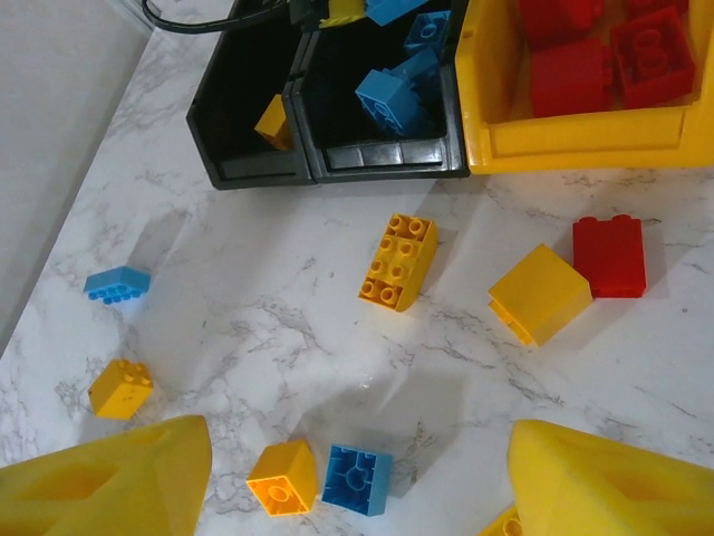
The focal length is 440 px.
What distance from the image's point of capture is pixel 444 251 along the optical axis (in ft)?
0.955

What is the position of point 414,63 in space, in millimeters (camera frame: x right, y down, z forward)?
(42, -152, 318)

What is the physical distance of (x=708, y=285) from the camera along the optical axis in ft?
0.692

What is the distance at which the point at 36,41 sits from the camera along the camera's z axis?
63.4cm

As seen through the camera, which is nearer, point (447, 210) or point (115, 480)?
point (115, 480)

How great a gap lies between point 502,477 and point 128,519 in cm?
20.9

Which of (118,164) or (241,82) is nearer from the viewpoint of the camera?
(241,82)

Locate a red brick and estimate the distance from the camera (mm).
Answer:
[609,256], 223 mm

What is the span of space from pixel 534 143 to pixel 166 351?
13.63 inches

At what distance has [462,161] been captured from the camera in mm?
268

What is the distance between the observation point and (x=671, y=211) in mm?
231

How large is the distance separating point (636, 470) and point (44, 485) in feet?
0.304

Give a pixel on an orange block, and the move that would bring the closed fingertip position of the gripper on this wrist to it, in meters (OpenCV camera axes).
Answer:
(539, 293), offset (0.091, -0.025, 0.127)

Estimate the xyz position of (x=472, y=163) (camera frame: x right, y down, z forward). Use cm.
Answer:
(6.9, -6.4, 26.2)

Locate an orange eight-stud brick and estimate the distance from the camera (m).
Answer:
[397, 260], 0.284 m

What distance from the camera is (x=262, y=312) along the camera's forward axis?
1.167 feet

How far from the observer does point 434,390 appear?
26.1 centimetres

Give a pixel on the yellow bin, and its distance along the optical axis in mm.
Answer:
(558, 140), 235 mm

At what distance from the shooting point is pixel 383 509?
245 millimetres

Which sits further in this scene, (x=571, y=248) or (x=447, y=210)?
(x=447, y=210)

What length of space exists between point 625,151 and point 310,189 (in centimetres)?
23.7
